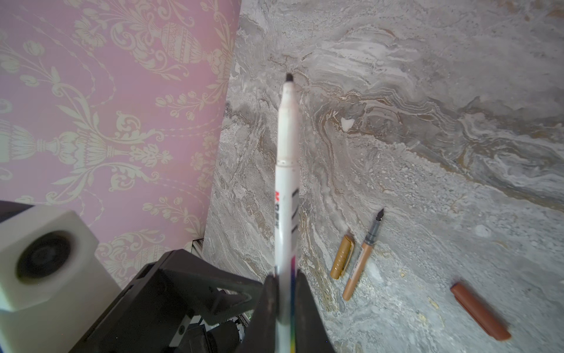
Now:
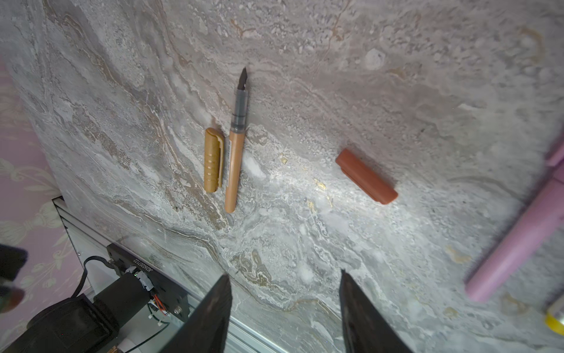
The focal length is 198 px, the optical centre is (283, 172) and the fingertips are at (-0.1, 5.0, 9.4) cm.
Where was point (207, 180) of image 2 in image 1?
[334, 268]
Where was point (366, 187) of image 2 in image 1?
[480, 320]
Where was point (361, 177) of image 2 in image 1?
[475, 310]
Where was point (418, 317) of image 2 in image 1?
out of view
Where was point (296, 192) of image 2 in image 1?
[410, 303]
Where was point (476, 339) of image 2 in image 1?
out of view
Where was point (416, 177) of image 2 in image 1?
[529, 327]
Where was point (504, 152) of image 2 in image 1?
out of view
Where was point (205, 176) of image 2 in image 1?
[333, 265]
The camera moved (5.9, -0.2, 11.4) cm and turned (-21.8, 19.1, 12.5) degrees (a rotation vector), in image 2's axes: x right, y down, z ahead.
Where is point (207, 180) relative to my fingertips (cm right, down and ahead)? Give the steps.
In image 1: (334, 268)
Lens distortion: small
Corrected for the turn = (334, 268) rotated by (21.8, -19.1, -12.5) degrees = (274, 180)
Shift in x = 274 − 207 = 67 px
Pixels from centre = 274 − 283 = -9 px
Depth = (focal length × move right − pixels from centre × move ahead) / shift = (198 × 5.9 − (-9) × 11.4) / 67 = (1168.2 − (-102.6)) / 67 = 1270.8 / 67 = 19.0 cm
Right of the camera = (x − centre x) × depth / focal length = (207 − 283) × 19.0 / 198 = -7.3 cm
Down from the camera = (y − centre y) × depth / focal length = (180 − 172) × 19.0 / 198 = 0.8 cm
From the fingertips = (right, down, depth) − fingertips = (-7.3, 0.8, 19.0) − (-0.1, 5.0, 9.4) = (-7.2, -4.2, 9.6) cm
If I closed now, would that point be between the fingertips? no
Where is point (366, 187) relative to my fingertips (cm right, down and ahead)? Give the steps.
In image 1: (480, 320)
Lens distortion: small
Corrected for the turn = (480, 320) rotated by (21.8, -19.1, -12.5) degrees = (375, 183)
Shift in x = 375 − 366 = 9 px, too small to triangulate
Estimated depth ≈ 12.8 cm
Right of the camera = (x − centre x) × depth / focal length = (366 − 283) × 12.8 / 198 = 5.4 cm
Down from the camera = (y − centre y) × depth / focal length = (187 − 172) × 12.8 / 198 = 1.0 cm
From the fingertips = (right, down, depth) − fingertips = (5.4, 1.0, 12.8) − (-0.1, 5.0, 9.4) = (5.5, -4.0, 3.4) cm
If I closed now, would that point be between the fingertips? no
